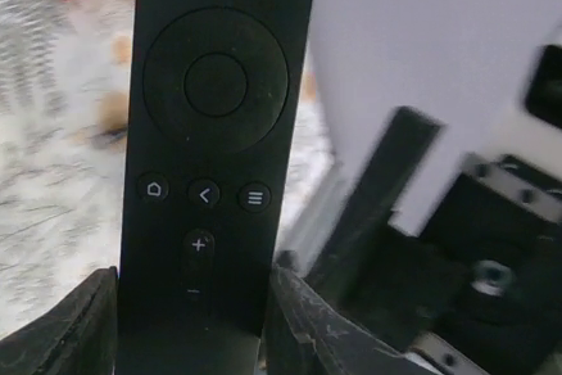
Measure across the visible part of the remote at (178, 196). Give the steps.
Real size ~ 3.8 cm
Endpoints: (124, 191), (280, 207)
Apparent size = sqrt((280 - 124)**2 + (207 - 191)**2) = 157 px
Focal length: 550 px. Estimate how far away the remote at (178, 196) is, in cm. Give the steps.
Depth = focal length * real size / apparent size = 550 * 3.8 / 157 = 13.3 cm
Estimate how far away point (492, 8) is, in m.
0.611
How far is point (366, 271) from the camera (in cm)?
25.0
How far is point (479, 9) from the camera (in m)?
0.616
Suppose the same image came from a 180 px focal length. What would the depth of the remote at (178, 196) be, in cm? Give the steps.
Depth = focal length * real size / apparent size = 180 * 3.8 / 157 = 4.4 cm
